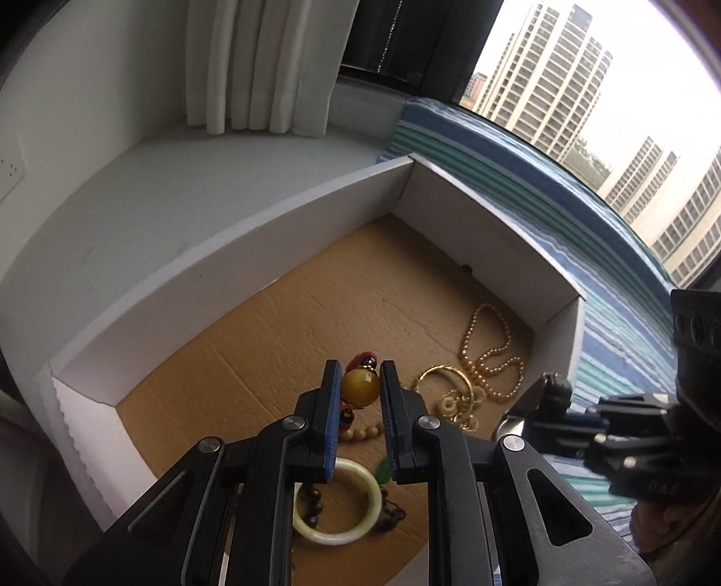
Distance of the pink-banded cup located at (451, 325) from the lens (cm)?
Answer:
Can't see any pink-banded cup
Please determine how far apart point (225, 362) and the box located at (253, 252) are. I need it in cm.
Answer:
10.5
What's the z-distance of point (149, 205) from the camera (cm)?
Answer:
32.5
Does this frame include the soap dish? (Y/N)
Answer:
N
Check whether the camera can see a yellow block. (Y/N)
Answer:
N
